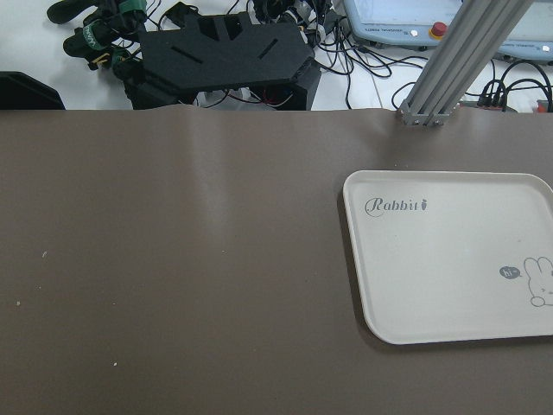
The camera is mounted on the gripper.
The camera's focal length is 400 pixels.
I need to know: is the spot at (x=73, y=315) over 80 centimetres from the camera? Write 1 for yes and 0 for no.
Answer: 0
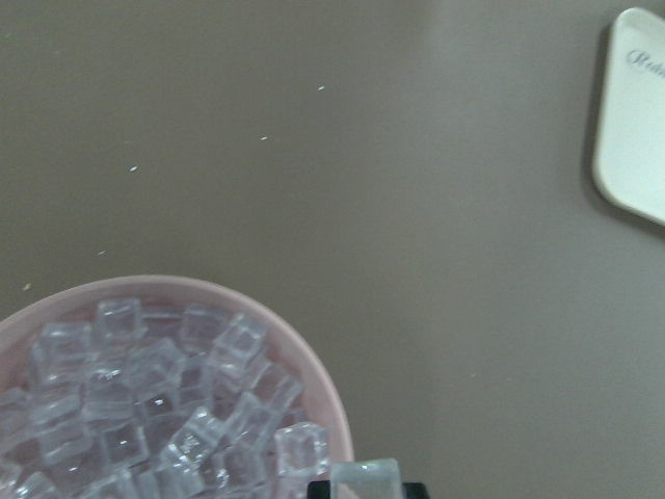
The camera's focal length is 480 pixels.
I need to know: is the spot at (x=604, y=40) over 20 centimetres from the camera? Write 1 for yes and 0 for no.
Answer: 1
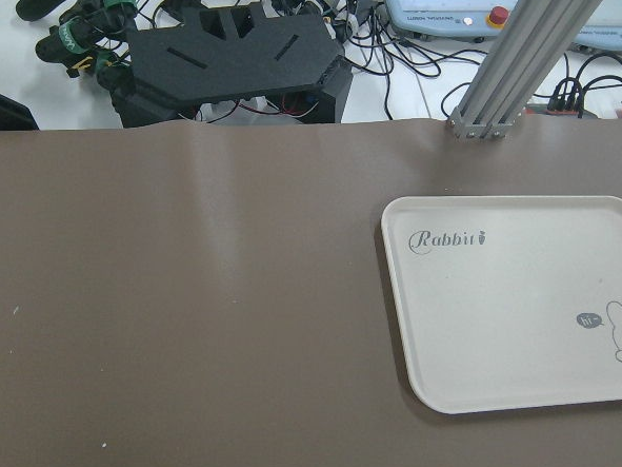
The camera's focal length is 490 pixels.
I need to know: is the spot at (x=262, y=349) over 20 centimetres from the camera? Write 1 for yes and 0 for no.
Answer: 1
